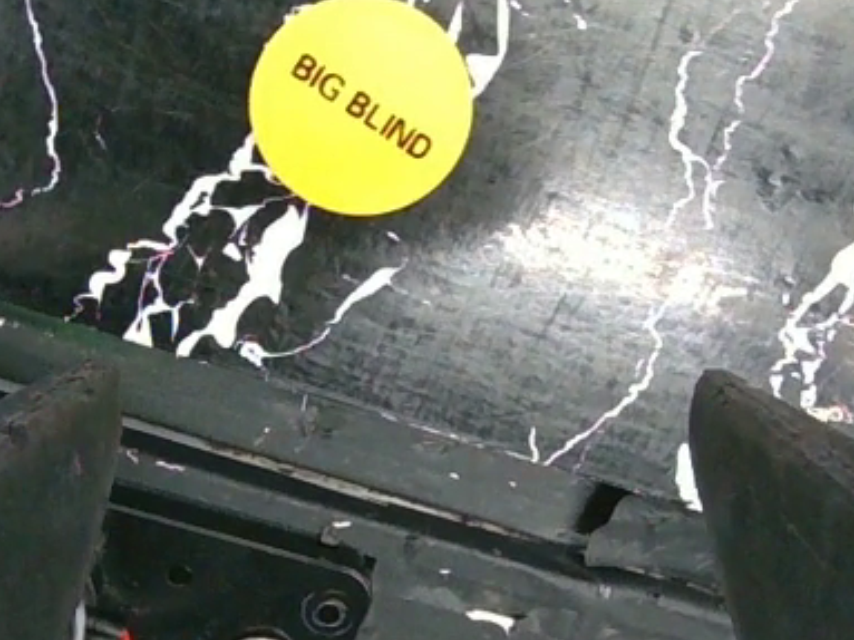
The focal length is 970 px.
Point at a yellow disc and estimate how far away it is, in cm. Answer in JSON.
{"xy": [364, 81], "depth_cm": 20.7}
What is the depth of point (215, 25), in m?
0.20
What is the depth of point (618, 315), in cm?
23.4
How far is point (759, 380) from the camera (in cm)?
24.3
